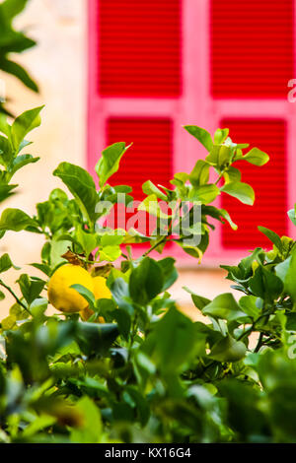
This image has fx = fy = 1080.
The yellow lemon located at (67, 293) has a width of 0.2 ft.
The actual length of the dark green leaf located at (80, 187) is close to 0.3 ft.
